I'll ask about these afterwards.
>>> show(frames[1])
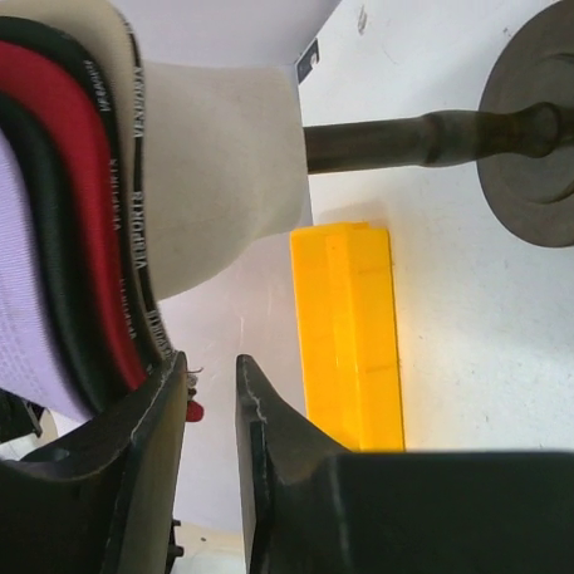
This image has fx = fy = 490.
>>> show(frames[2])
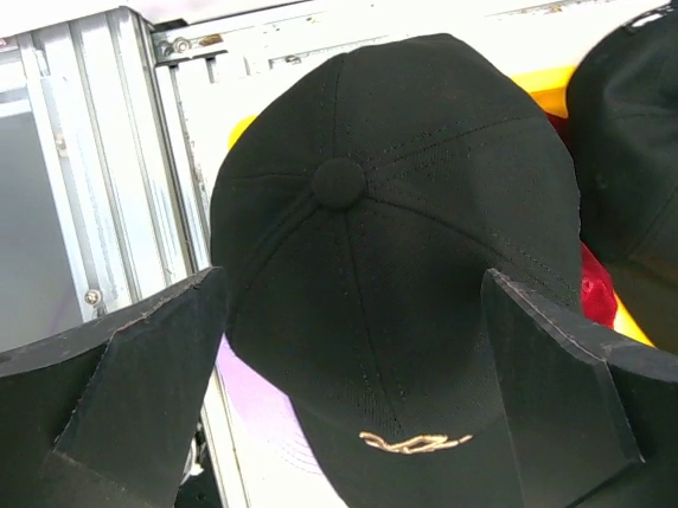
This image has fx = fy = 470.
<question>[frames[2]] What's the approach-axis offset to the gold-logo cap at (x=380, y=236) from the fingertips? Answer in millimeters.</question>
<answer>~9 mm</answer>
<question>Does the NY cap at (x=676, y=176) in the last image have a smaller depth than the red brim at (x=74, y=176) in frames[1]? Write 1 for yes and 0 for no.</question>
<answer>0</answer>
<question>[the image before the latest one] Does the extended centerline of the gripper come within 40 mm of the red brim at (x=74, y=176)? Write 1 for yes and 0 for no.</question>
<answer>0</answer>
